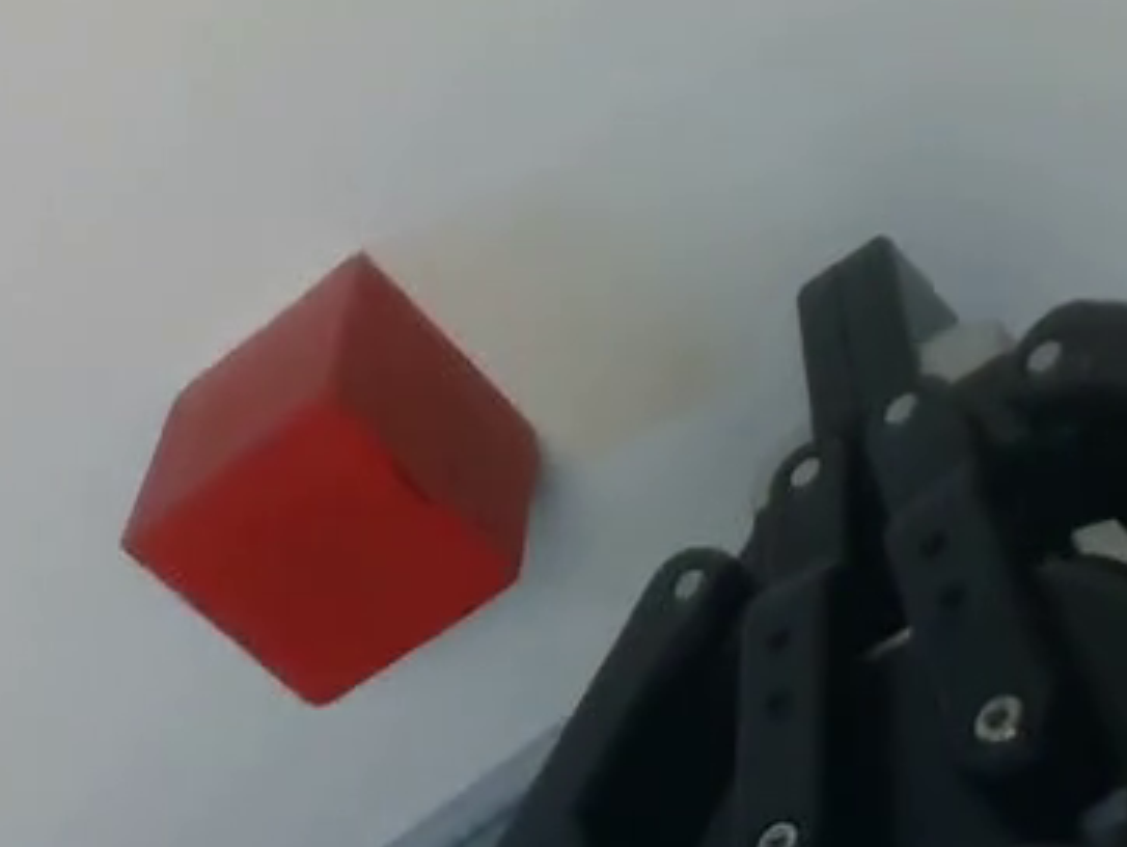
Query: open gripper how much for the red cube? Round it.
Result: About 0.07 meters across.
